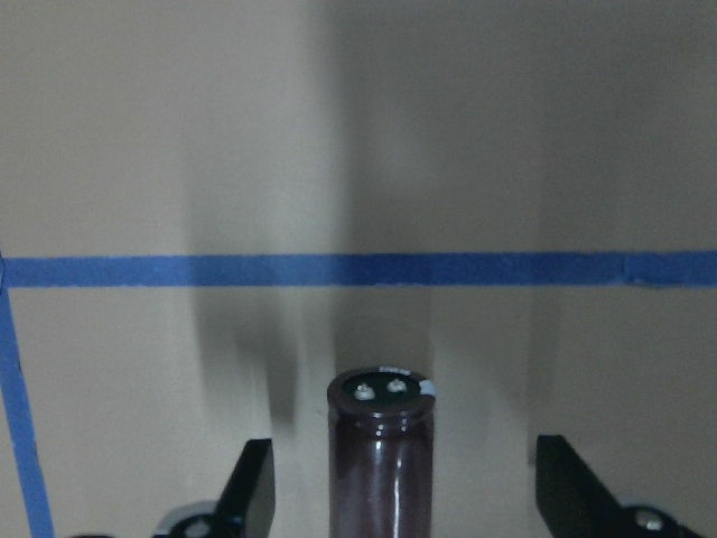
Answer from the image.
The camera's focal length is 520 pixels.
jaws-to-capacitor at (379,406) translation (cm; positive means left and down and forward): (0.7, -2.2, -1.5)
